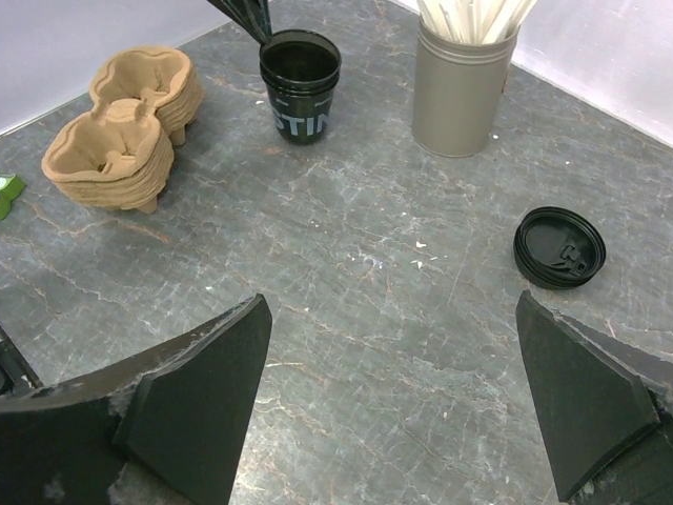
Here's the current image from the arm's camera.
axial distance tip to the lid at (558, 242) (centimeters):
23.5
